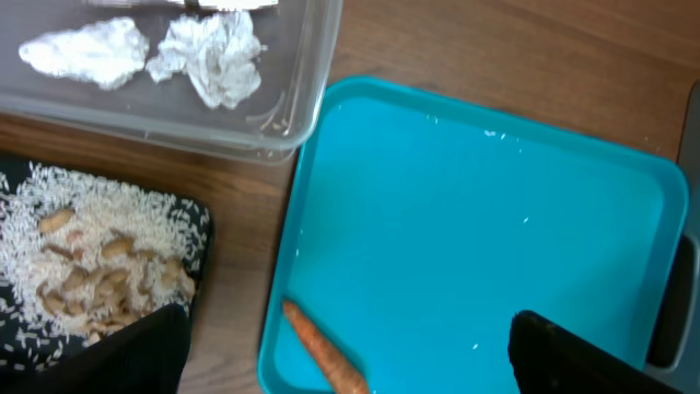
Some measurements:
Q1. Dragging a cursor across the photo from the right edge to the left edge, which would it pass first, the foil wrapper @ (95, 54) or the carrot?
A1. the carrot

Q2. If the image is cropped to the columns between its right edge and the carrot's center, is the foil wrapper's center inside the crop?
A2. no

